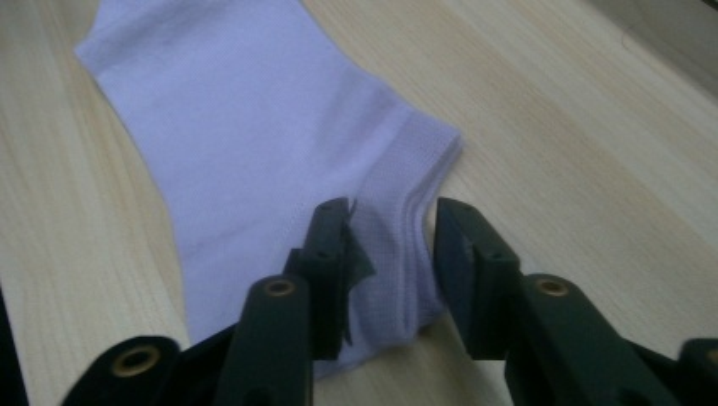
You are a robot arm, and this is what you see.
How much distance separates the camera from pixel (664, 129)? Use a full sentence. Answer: Pixel (664, 129) appears at a camera distance of 12.0 cm.
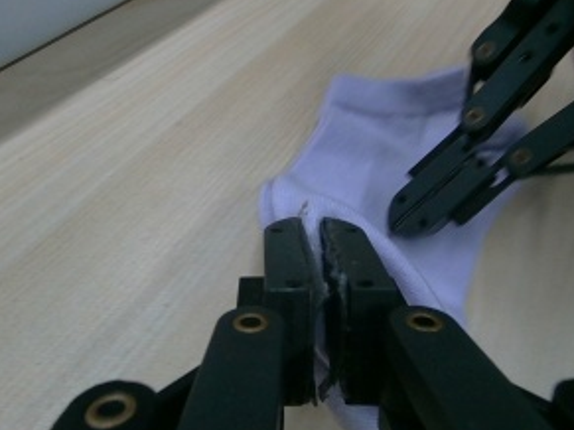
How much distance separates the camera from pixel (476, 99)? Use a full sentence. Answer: Pixel (476, 99) appears at a camera distance of 14.6 cm.
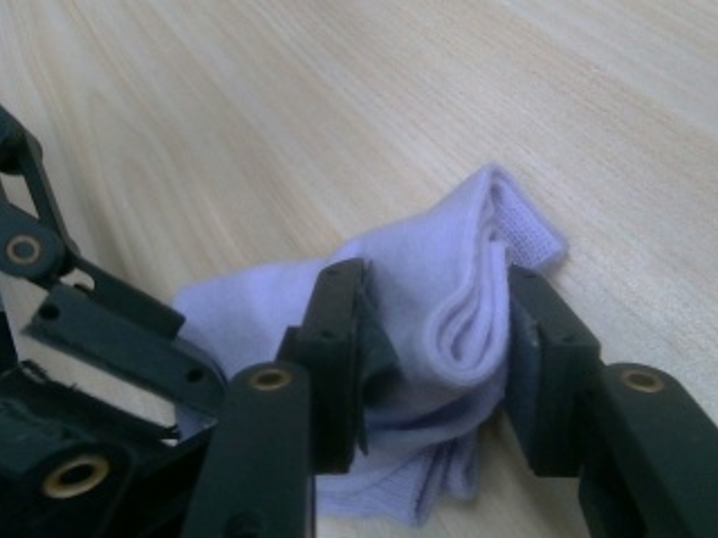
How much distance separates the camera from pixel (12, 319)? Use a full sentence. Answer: Pixel (12, 319) appears at a camera distance of 17.5 cm.
